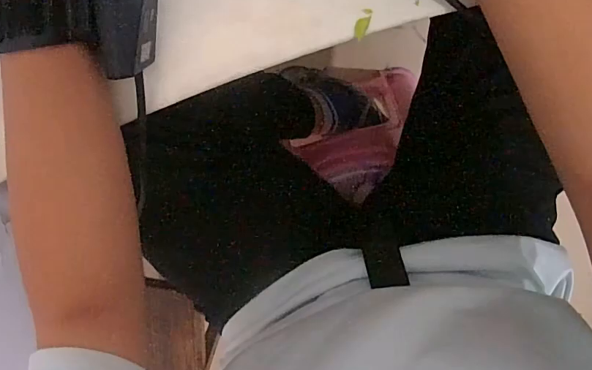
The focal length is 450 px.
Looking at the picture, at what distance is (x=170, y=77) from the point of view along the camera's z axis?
25.1 centimetres

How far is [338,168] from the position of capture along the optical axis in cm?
52.7

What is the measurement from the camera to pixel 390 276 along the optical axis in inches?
13.95

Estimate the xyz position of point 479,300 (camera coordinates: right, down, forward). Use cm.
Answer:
(13.9, 8.3, 31.0)

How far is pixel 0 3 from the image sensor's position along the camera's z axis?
176mm

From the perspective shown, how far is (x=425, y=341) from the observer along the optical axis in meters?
0.267

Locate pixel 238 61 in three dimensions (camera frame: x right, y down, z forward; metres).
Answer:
(-0.032, -0.070, 0.248)

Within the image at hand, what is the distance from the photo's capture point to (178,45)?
24.4cm

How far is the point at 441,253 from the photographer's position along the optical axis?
0.369 metres

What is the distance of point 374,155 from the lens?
1.845 feet

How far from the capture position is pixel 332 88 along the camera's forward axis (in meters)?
0.725

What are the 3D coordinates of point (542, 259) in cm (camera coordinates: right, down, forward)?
(23.0, 6.4, 36.8)
